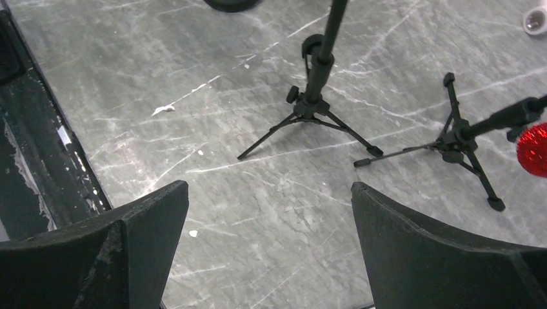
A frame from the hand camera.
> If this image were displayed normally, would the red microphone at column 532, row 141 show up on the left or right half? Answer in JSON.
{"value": "right"}
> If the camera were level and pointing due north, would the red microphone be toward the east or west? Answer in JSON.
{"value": "east"}
